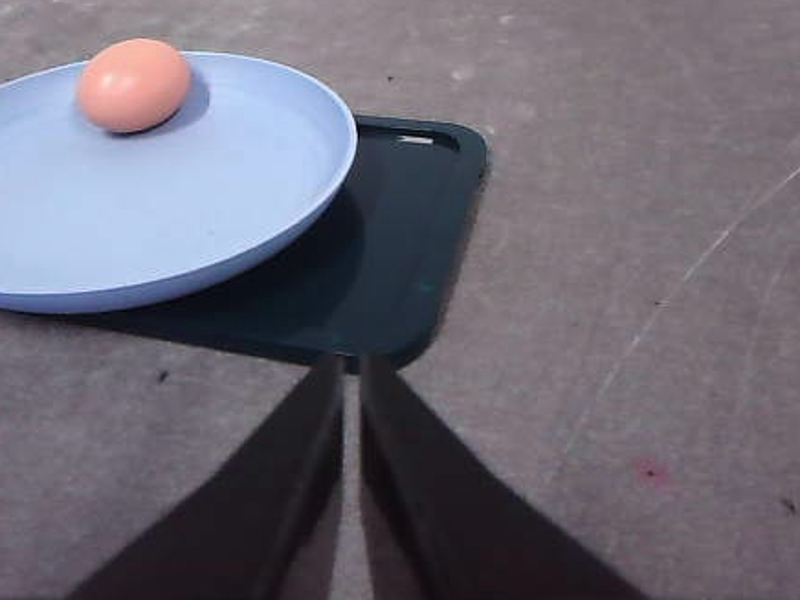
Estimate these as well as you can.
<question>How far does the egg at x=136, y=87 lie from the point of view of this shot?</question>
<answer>39.2 centimeters or so.</answer>
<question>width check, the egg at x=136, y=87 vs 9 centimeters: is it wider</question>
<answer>No.</answer>
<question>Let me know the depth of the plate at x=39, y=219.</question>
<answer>35.2 centimeters or so.</answer>
